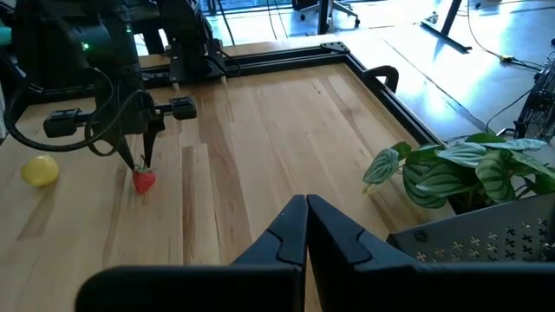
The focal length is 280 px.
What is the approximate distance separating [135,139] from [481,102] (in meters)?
2.482

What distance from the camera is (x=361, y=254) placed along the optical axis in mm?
61

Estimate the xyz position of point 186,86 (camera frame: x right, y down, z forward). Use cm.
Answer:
(-22.2, -15.9, 64.0)

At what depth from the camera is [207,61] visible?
0.647 meters

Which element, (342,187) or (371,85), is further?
(371,85)

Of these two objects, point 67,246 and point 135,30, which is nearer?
point 67,246

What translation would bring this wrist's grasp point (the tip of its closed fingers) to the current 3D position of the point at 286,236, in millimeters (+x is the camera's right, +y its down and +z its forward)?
(-10, 2, -39)

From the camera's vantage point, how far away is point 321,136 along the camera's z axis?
1.689 ft

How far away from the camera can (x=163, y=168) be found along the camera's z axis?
45.6cm

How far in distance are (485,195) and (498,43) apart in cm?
356.7

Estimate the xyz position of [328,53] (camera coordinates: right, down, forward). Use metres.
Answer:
(0.118, -0.266, 0.728)

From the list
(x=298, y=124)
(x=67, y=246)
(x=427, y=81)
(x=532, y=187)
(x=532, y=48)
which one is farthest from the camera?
(x=532, y=48)

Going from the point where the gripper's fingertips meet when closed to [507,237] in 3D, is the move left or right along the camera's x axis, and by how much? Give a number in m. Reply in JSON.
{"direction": "right", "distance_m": 0.164}

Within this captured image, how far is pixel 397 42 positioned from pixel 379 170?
120.38 inches

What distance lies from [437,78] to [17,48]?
9.015 feet

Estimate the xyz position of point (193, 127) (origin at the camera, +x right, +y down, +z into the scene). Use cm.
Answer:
(-16.9, -5.3, 53.2)

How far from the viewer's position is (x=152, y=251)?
0.353 m

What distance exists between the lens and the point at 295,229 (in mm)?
74

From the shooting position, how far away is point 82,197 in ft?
1.358

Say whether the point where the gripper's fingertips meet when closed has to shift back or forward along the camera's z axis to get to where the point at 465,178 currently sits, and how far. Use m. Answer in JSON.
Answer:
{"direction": "forward", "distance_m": 0.178}

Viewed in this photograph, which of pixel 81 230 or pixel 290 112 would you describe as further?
pixel 290 112

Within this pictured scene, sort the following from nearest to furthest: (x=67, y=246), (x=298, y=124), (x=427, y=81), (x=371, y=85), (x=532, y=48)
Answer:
(x=67, y=246), (x=298, y=124), (x=371, y=85), (x=427, y=81), (x=532, y=48)

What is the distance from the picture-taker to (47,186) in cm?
42.8

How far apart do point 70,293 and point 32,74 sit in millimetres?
241

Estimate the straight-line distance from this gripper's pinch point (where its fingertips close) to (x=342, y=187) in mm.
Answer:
330

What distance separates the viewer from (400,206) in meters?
0.403

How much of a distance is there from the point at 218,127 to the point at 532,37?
3961 mm
